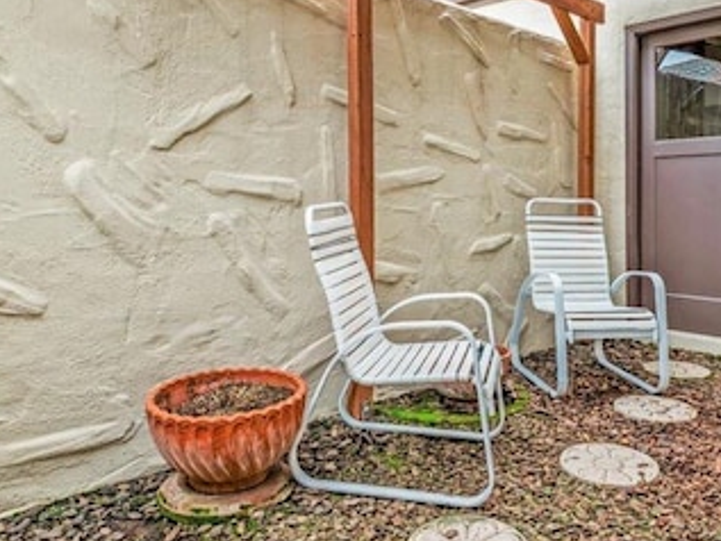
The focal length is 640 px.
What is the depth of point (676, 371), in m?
3.580
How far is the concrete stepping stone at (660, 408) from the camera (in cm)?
295.1
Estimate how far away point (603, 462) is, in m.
2.363
